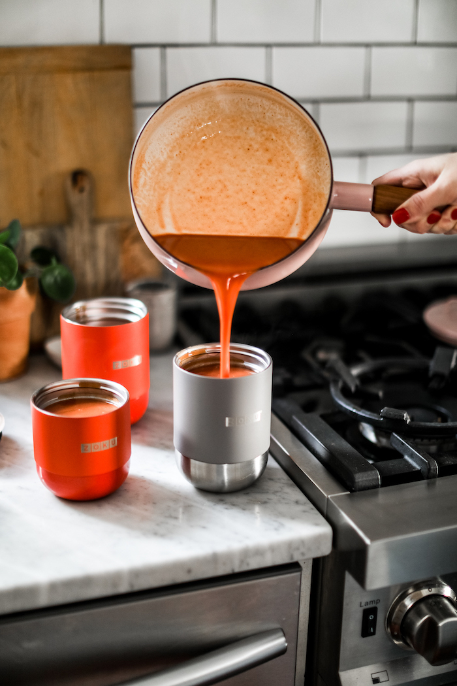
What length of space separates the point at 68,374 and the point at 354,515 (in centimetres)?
43

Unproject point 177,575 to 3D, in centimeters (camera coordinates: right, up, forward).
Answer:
(-5, -22, 59)

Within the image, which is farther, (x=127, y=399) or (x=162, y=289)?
(x=162, y=289)

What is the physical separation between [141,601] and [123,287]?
66 cm

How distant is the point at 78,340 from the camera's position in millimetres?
798

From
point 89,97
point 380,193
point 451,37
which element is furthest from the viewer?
point 451,37

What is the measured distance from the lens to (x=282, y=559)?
0.62 metres

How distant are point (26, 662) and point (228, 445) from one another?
0.92 ft

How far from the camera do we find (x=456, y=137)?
4.31 ft

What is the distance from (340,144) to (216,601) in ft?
3.03

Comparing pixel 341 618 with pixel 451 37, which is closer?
pixel 341 618

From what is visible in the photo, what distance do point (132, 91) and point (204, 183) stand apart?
1.43ft

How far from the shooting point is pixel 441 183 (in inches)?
29.8

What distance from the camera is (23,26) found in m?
0.98

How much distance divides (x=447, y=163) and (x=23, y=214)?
68cm

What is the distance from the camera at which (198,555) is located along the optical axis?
589 millimetres

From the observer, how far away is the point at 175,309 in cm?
111

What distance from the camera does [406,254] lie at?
1.27 meters

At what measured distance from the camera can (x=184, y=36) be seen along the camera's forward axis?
107cm

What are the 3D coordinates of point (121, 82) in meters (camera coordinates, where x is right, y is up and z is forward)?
(-0.18, 0.44, 1.04)

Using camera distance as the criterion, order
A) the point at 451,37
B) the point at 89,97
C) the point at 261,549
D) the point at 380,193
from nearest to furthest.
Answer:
1. the point at 261,549
2. the point at 380,193
3. the point at 89,97
4. the point at 451,37

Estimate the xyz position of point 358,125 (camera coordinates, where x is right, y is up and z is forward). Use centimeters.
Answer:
(26, 43, 123)

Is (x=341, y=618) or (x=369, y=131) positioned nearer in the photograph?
(x=341, y=618)
